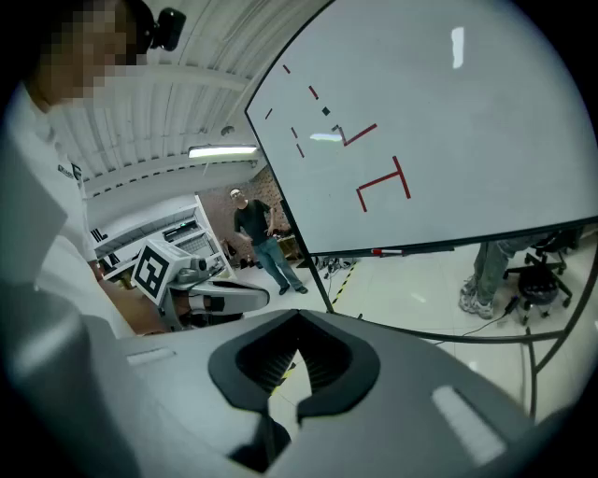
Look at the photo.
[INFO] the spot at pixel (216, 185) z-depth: 2.86 metres.
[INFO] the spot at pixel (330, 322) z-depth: 0.08 metres.
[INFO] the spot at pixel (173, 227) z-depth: 2.00 metres.
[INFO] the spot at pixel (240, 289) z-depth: 0.19 metres.
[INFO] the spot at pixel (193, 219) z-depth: 2.28 metres.
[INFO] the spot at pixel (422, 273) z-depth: 1.35 metres.
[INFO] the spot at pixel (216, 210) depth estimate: 4.68 metres.
